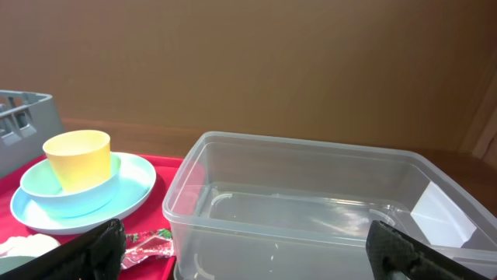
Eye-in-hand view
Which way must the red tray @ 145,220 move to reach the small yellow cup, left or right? left
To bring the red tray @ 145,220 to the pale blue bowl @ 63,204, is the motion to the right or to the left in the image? left
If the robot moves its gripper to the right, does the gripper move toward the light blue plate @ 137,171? no
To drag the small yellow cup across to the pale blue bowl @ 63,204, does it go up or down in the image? down
